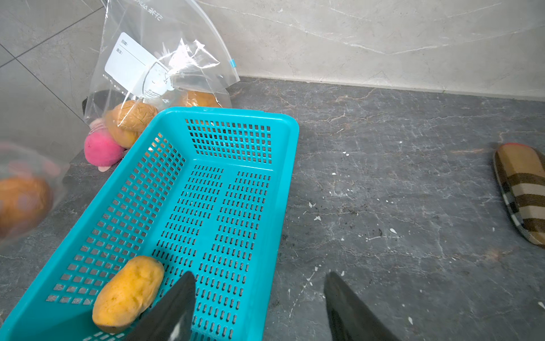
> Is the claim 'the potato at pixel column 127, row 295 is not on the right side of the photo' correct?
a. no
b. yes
b
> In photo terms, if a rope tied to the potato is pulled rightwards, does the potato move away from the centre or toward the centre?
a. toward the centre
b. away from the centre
a
